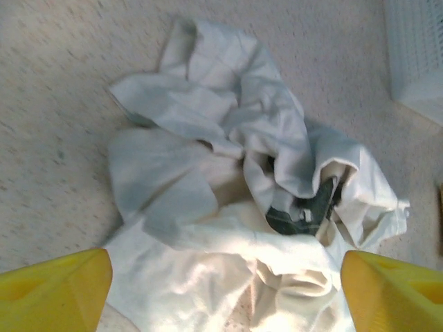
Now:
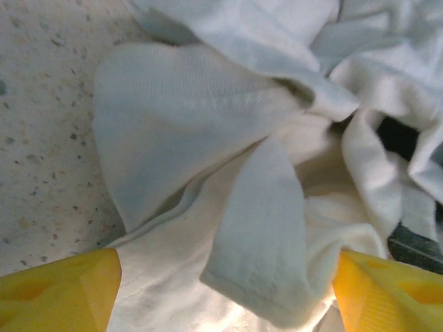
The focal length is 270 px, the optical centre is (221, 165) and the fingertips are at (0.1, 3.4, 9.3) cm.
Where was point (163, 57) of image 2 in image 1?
[141, 134]
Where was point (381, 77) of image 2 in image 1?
[249, 134]
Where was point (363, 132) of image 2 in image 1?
[249, 162]
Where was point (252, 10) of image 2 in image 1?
[184, 109]
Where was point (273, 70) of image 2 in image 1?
[193, 136]
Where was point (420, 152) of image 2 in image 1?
[277, 169]
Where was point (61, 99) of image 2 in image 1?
[89, 159]
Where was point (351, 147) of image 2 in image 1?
[246, 171]
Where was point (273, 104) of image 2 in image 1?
[197, 151]
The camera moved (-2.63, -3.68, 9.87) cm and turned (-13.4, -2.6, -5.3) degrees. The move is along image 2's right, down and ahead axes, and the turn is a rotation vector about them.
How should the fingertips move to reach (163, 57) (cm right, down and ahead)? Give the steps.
Same point in image 1: (141, 134)
Lens distortion: small
Corrected for the turn = (141, 134) rotated by (13.4, 2.6, 5.3) degrees = (156, 61)
Parallax in x = 156 - 163 = -7 px, too small to triangulate
Depth by eye ≈ 10.3 cm
Right of the camera = (x - centre x) * depth / focal length = (163 - 221) * 10.3 / 270 = -2.2 cm
Down from the camera = (y - centre y) * depth / focal length = (57 - 165) * 10.3 / 270 = -4.1 cm
From the fingertips = (right, down, depth) - fingertips = (-2.2, -4.1, 10.3) - (0.1, 3.4, 9.3) = (-2.3, -7.5, 1.0) cm
Between the fingers? no
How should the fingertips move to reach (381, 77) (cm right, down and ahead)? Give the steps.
Same point in image 1: (249, 134)
Lens distortion: small
Corrected for the turn = (249, 134) rotated by (13.4, 2.6, 5.3) degrees = (269, 70)
Parallax in x = 269 - 381 = -112 px
Pixels from centre = 269 - 221 = 48 px
Depth = (focal length * move right - pixels from centre * move ahead) / parallax = (270 * (-2.63) - 48 * 9.87) / (-112) = (-710.1 - 473.76) / (-112) = -1183.86 / (-112) = 10.6 cm
Right of the camera = (x - centre x) * depth / focal length = (381 - 221) * 10.6 / 270 = 6.3 cm
Down from the camera = (y - centre y) * depth / focal length = (77 - 165) * 10.6 / 270 = -3.5 cm
From the fingertips = (right, down, depth) - fingertips = (6.3, -3.5, 10.6) - (0.1, 3.4, 9.3) = (6.2, -6.9, 1.3) cm
Between the fingers? no
